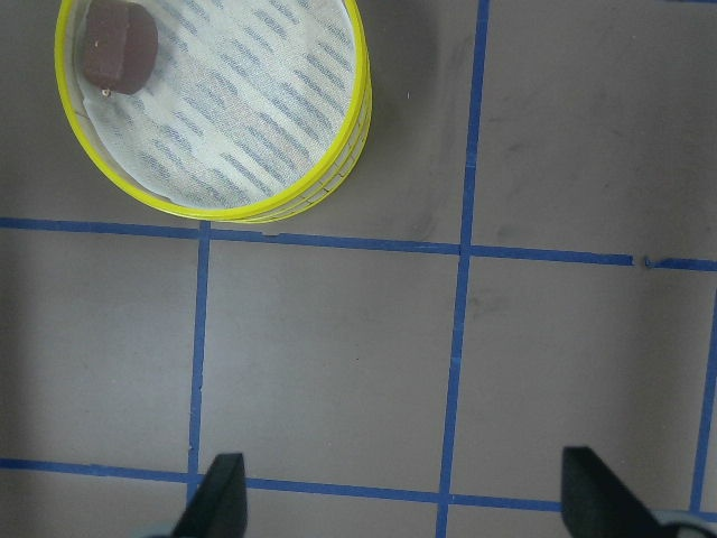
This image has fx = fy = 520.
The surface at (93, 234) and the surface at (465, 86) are 14.7 inches apart.
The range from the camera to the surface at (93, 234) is 19.4 inches.
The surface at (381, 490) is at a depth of 19.6 inches.
